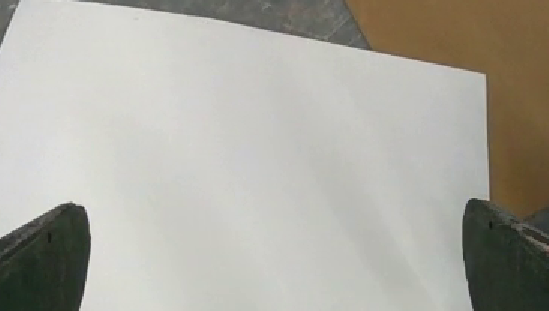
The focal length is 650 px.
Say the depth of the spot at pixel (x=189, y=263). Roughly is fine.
around 46 centimeters

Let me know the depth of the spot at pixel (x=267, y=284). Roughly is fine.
around 46 centimeters

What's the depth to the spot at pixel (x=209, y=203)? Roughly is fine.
around 48 centimeters

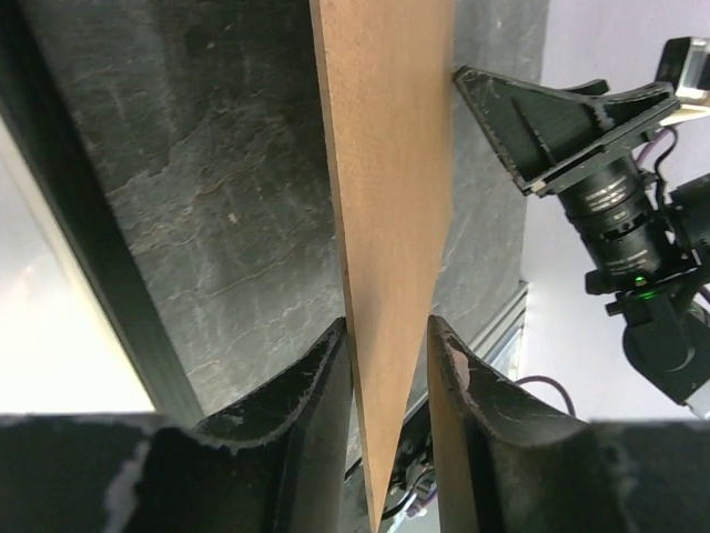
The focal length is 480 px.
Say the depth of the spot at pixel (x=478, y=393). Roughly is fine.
around 9 centimeters

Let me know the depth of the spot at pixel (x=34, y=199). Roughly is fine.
around 16 centimeters

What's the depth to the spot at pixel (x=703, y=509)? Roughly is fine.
around 3 centimeters

